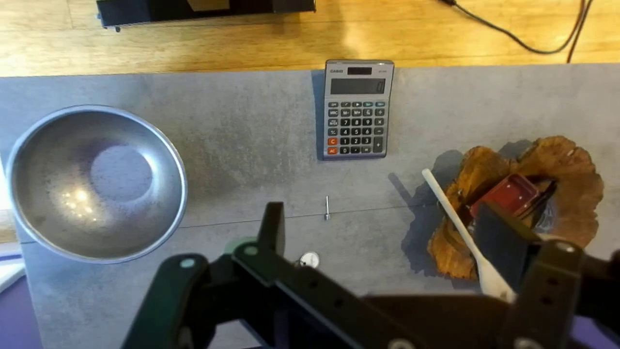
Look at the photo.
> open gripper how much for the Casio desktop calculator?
3.8 inches.
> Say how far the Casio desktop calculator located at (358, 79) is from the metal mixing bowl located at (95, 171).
15.2 inches.
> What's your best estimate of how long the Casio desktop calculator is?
5.7 inches.
